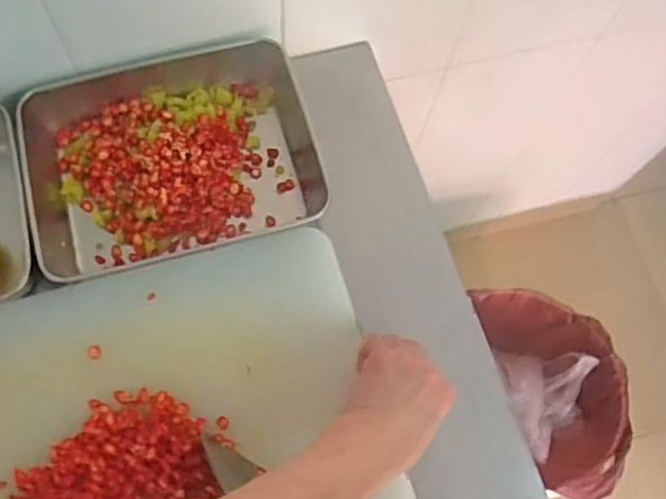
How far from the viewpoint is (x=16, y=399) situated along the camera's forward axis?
52.7cm

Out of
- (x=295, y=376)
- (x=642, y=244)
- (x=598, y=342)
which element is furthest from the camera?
(x=642, y=244)

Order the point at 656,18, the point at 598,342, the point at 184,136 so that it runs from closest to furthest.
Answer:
the point at 184,136 → the point at 656,18 → the point at 598,342

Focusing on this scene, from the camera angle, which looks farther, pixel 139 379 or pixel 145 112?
pixel 145 112

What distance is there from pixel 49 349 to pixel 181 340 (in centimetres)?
11.9

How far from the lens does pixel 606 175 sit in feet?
4.200

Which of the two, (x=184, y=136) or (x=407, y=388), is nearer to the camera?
(x=407, y=388)

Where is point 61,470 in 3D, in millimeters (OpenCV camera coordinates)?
(-210, 171, 474)

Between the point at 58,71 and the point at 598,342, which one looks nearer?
the point at 58,71

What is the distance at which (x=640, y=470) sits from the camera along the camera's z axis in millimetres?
1376

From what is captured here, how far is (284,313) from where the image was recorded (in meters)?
0.546

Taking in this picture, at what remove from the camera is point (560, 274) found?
142.4 centimetres

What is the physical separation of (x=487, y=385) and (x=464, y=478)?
0.257 ft

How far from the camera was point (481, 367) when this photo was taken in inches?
21.91

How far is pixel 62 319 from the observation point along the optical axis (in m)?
0.538

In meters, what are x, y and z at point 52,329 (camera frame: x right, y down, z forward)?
(-0.246, 0.070, 0.536)

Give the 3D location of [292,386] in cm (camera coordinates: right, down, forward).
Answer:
(-3.5, 11.6, 53.3)

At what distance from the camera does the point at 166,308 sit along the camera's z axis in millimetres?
541

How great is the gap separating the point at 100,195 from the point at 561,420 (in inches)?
30.95

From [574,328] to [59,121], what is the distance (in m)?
0.802

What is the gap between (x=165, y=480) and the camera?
1.572 ft

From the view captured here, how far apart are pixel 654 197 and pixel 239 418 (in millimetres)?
1341

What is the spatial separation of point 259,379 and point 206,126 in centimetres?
24.7
